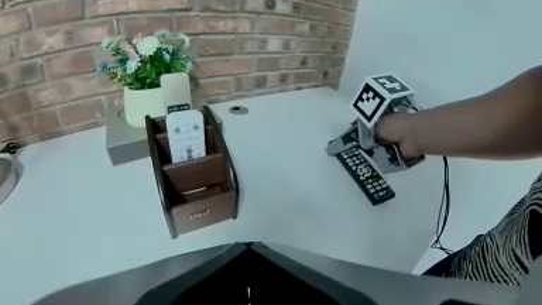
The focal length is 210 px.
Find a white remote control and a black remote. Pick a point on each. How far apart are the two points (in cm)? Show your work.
White remote control: pixel (187, 123), depth ≈ 27.5 cm
Black remote: pixel (353, 158), depth ≈ 42.6 cm
Gap in the image plane ≈ 31.4 cm
Depth gap = 42.6 - 27.5 = 15.1 cm
Straight-line distance = √(gap in the image plane² + depth gap²) = √(31.4² + 15.1²) = 34.8 cm
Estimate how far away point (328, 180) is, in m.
0.399
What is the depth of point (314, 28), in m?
0.679
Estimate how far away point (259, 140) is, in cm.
49.3
